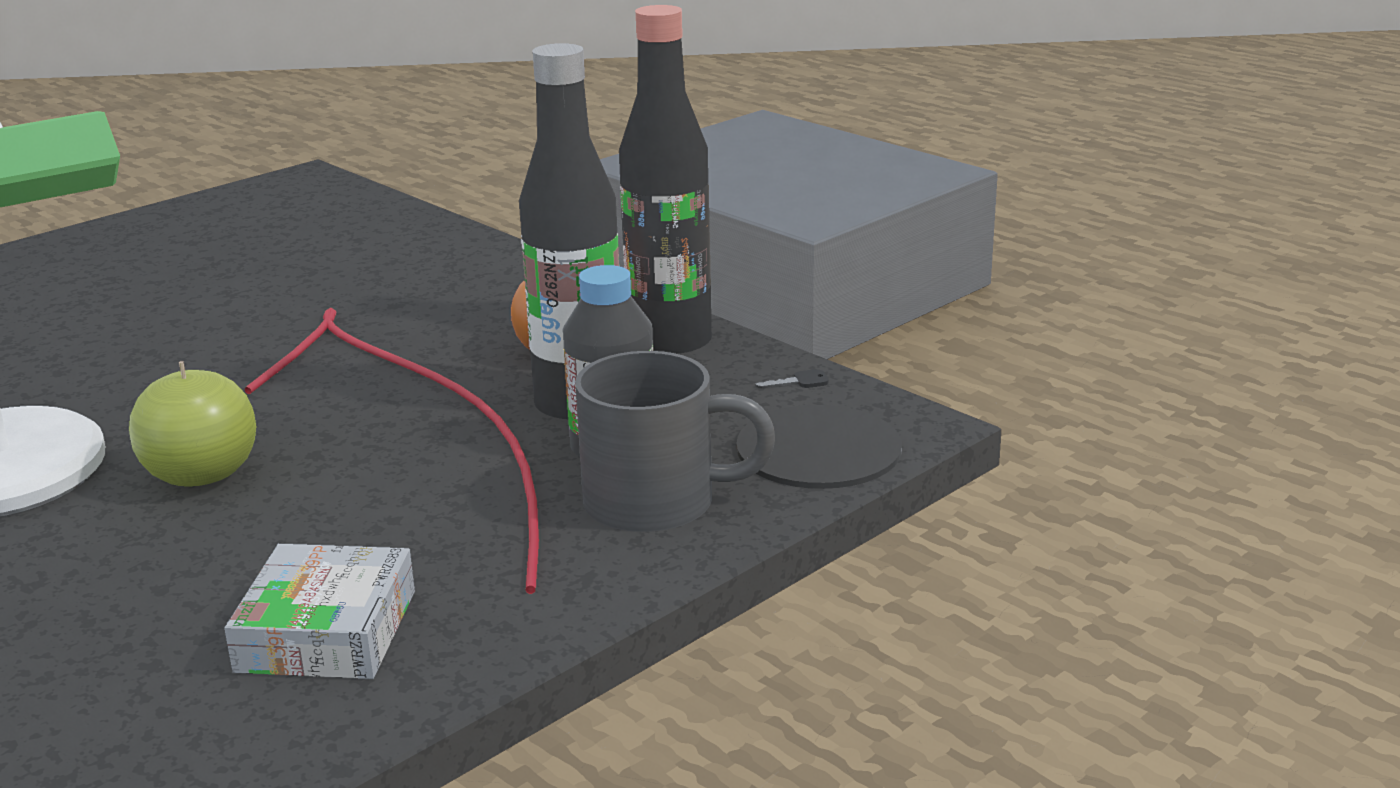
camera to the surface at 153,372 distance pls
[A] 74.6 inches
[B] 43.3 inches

B

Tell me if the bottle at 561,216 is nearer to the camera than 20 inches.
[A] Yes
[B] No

B

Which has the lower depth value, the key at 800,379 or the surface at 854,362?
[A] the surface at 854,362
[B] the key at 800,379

B

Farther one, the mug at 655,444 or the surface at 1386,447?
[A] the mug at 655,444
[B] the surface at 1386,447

B

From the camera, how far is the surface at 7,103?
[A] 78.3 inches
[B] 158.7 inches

B

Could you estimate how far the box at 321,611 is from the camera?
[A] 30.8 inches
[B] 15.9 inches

A

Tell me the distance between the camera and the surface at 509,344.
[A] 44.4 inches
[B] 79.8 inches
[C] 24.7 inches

A

